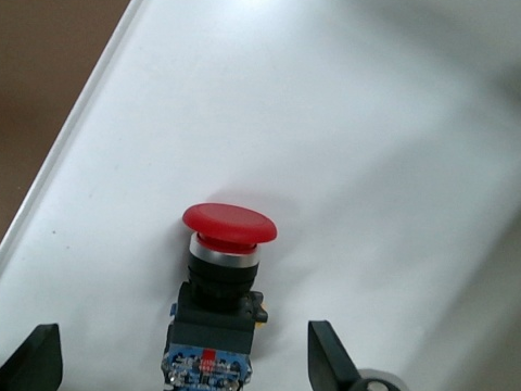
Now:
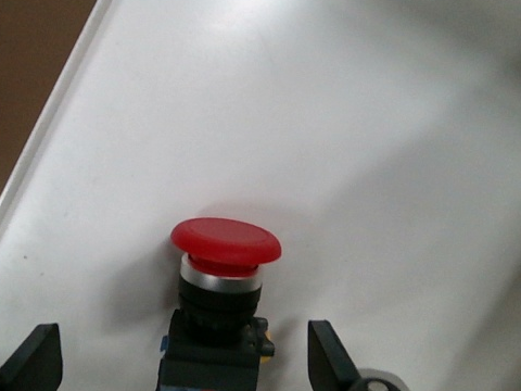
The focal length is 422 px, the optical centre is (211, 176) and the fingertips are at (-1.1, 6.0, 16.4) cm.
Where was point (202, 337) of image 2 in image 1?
[207, 304]
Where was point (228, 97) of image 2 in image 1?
[236, 98]
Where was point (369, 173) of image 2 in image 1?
[359, 170]
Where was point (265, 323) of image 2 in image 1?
[261, 296]
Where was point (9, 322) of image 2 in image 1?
[38, 287]
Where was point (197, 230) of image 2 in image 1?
[205, 213]
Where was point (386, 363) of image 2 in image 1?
[366, 337]
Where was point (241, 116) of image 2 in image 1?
[247, 115]
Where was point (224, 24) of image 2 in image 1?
[234, 34]
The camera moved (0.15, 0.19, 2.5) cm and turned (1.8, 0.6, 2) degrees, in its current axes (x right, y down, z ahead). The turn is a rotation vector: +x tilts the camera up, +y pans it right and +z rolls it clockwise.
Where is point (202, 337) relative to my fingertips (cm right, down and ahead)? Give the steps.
Same point in image 1: (207, 304)
Lens distortion: small
With the camera's turn undone = (207, 304) rotated by (-1.8, -0.6, -2) degrees = (207, 319)
Shift in y = 319 - 337 = -18 px
Pixels from centre = 319 - 176 = 143 px
Depth = (focal length · move down - pixels from centre · move ahead) / shift = (422 · 0.19 - 143 · 2.5) / (-18) = (80.18 - 357.5) / (-18) = -277.32 / (-18) = 15.4 cm
Right of the camera = (x - centre x) · depth / focal length = (202 - 211) · 15.4 / 422 = -0.3 cm
Down from the camera = (y - centre y) · depth / focal length = (337 - 176) · 15.4 / 422 = 5.9 cm
From the fingertips = (right, down, depth) - fingertips = (-0.3, 5.9, 15.4) - (-1.1, 6.0, 16.4) = (0.8, -0.1, -1.0) cm
Between the fingers? yes
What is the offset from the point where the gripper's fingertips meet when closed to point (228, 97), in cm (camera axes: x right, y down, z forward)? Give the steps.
Same point in image 1: (236, 98)
Lens distortion: small
With the camera's turn undone = (236, 98) rotated by (-1.8, -0.6, -2) degrees = (229, 111)
Shift in y = 111 - 97 = 14 px
Pixels from centre = 111 - 176 = -65 px
Depth = (focal length · move down - pixels from centre · move ahead) / shift = (422 · 0.19 - (-65) · 2.5) / 14 = (80.18 - (-162.5)) / 14 = 242.68 / 14 = 17.3 cm
Right of the camera = (x - centre x) · depth / focal length = (228 - 211) · 17.3 / 422 = 0.7 cm
Down from the camera = (y - centre y) · depth / focal length = (97 - 176) · 17.3 / 422 = -3.2 cm
From the fingertips = (right, down, depth) - fingertips = (0.7, -3.2, 17.3) - (-1.1, 6.0, 16.4) = (1.8, -9.2, 0.9) cm
Between the fingers? no
